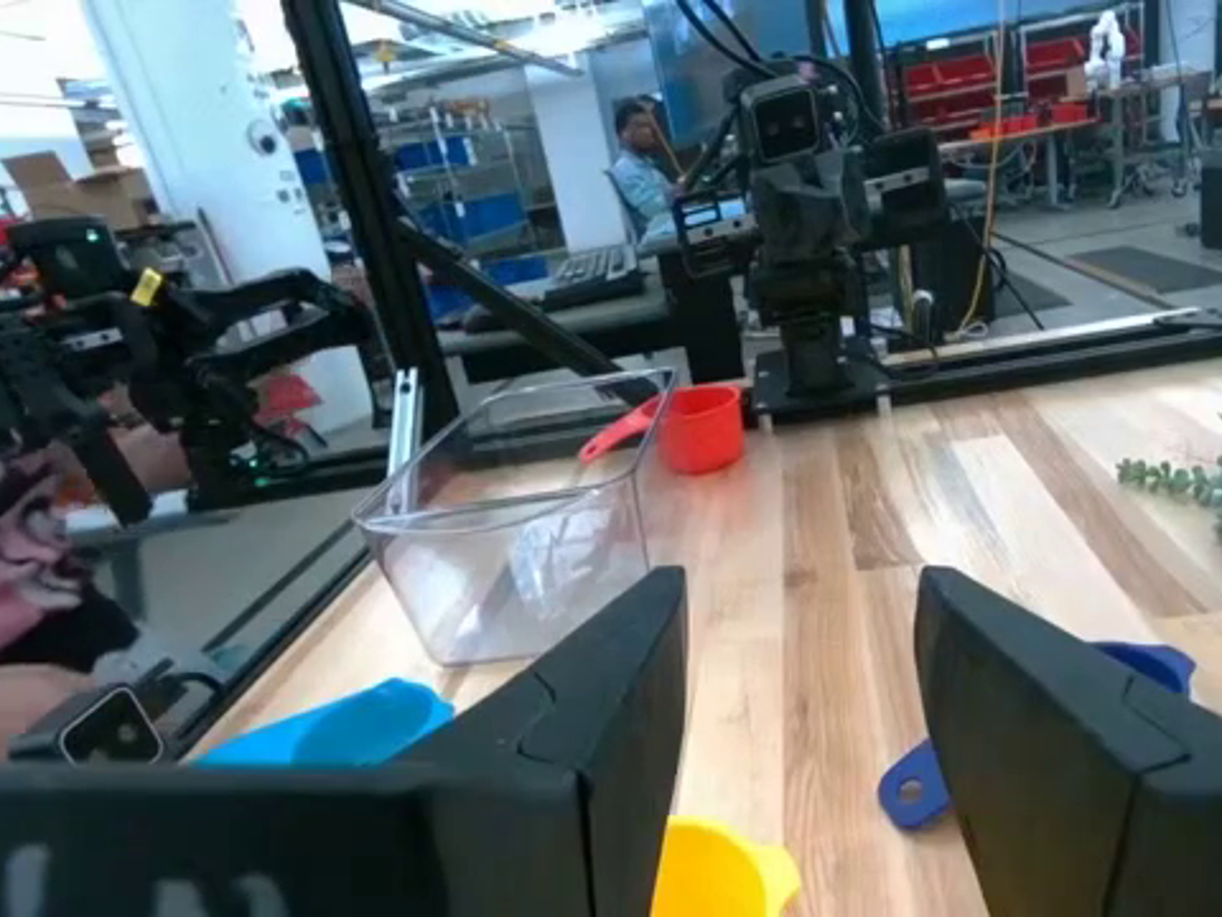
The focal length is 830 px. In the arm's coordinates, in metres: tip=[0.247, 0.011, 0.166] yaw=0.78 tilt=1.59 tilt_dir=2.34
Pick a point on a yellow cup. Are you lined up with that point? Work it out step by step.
Yellow cup: pixel (726, 877)
Going straight down, the gripper lands: below the picture
Gap right in the picture ≈ -0.038 m
Gap up in the picture ≈ 0.101 m
Picture right, in the arm's axes = (cos(yaw), sin(yaw)) = (cos(0.78), sin(0.78)) = (0.711, 0.703)
Picture up, in the arm's axes = (-sin(yaw), cos(yaw)) = (-0.703, 0.711)
Move = gap right · picture right + gap up · picture up = -0.038 · (0.711, 0.703) + 0.101 · (-0.703, 0.711) = (-0.098, 0.045) m
Goal = tip + move = (0.247, 0.011) + (-0.098, 0.045) = (0.149, 0.056) m
Distance to move = √((-0.098)² + 0.045²) = 0.108 m
Lined up (within 0.02 m)? 0.108 ≥ 0.02, so no
